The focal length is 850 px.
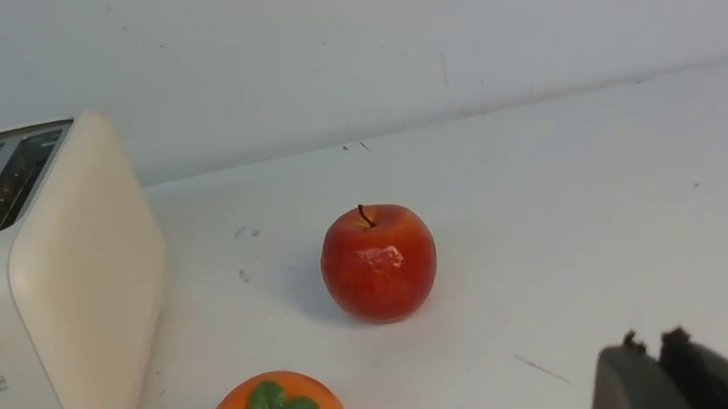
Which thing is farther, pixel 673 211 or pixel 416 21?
pixel 416 21

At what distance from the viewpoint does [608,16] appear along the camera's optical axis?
0.79 meters

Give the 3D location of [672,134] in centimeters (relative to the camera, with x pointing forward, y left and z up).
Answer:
(71.7, -25.3, 5.8)

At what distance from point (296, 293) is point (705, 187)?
1.020ft

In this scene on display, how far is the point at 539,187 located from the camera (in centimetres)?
68.8

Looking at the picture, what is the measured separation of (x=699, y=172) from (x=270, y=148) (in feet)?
1.27

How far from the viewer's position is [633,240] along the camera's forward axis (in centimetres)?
60.7

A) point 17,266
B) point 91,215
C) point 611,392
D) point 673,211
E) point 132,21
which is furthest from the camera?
point 132,21

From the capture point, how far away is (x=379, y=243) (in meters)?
0.54

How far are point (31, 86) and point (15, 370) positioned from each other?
1.367 feet

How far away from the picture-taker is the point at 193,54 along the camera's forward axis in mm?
773

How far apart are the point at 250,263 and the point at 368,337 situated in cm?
15.1

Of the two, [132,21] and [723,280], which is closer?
[723,280]

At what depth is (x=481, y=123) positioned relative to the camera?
0.81 meters

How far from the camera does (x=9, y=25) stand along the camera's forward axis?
2.433 feet

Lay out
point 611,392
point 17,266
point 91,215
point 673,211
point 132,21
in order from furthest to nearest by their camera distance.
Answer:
1. point 132,21
2. point 673,211
3. point 91,215
4. point 17,266
5. point 611,392

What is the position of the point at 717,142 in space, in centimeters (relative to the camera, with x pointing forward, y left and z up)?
(69.2, -27.9, 4.9)

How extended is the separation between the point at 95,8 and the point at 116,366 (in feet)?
1.22

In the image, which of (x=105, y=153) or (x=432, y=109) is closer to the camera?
(x=105, y=153)

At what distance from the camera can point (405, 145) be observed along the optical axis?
802mm

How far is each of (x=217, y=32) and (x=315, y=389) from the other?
41.2cm

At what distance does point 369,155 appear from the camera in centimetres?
79.9

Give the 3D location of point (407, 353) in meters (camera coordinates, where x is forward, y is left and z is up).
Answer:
(0.553, -0.028, -0.097)
